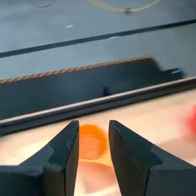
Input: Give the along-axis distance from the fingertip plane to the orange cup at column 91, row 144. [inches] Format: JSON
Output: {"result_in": 8.5}
